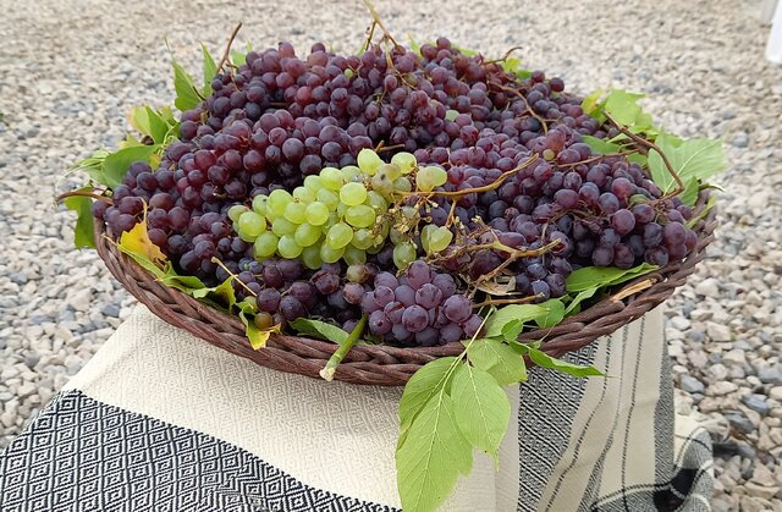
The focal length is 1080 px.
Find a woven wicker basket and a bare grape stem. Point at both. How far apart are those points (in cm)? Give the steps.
Woven wicker basket: pixel (394, 358), depth ≈ 78.3 cm
Bare grape stem: pixel (655, 149), depth ≈ 94.8 cm
Offset across the image ≈ 28.5 cm
Depth offset = 94.8 - 78.3 = 16.5 cm
Distance = √(offset across the image² + depth offset²) = √(28.5² + 16.5²) = 32.9 cm
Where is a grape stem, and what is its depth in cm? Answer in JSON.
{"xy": [477, 188], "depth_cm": 83.9}
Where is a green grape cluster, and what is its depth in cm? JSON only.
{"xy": [326, 213], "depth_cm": 82.7}
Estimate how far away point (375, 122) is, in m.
0.92
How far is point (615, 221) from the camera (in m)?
0.84
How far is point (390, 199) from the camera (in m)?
0.84
